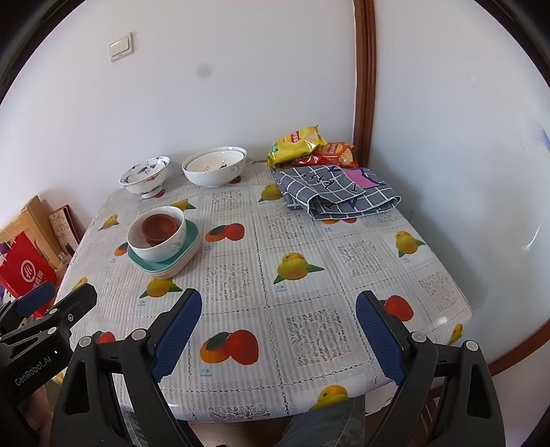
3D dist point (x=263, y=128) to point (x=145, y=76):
0.462 m
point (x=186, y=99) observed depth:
0.530 m
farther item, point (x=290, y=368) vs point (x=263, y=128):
point (x=263, y=128)
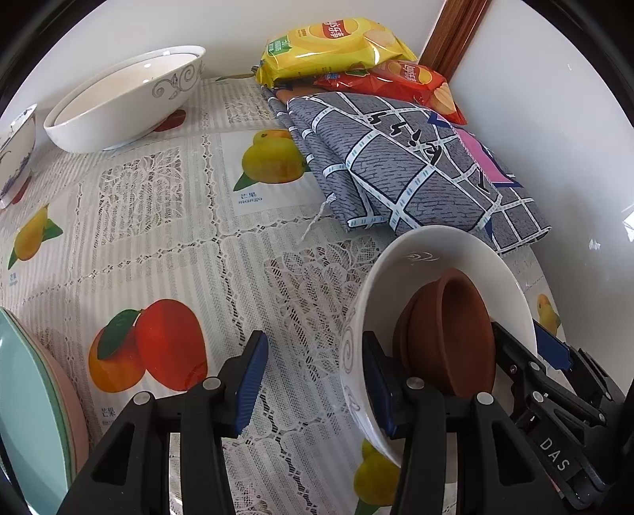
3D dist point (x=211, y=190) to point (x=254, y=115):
0.118 m
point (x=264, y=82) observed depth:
0.207 m
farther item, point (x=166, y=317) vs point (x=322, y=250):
point (x=322, y=250)
